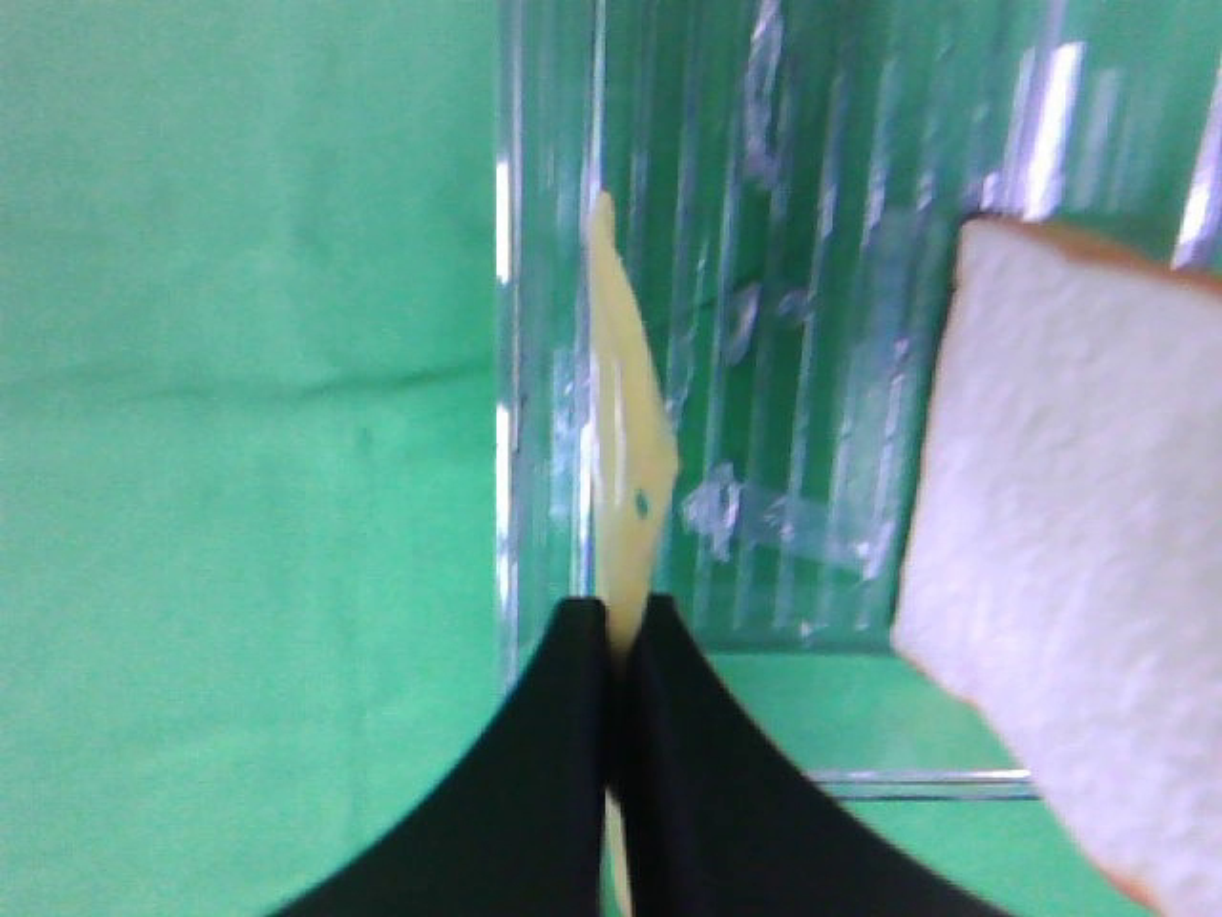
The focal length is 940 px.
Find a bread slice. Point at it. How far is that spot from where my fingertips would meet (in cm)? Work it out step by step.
Where the fingertips would meet: pixel (606, 664), depth ≈ 12.1 cm
Bread slice: pixel (1062, 583), depth ≈ 18.3 cm
Forward = object depth - fingertip depth = 18.3 - 12.1 = 6.2 cm
Right of the fingertips ≈ 8.8 cm
Down from the fingertips ≈ 0.0 cm
Distance = √(forward² + right² + down²) = √(6.2² + 8.8² + 0.0²) = 10.8 cm
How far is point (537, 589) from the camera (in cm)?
25.1
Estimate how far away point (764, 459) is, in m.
0.240
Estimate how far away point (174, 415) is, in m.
0.235
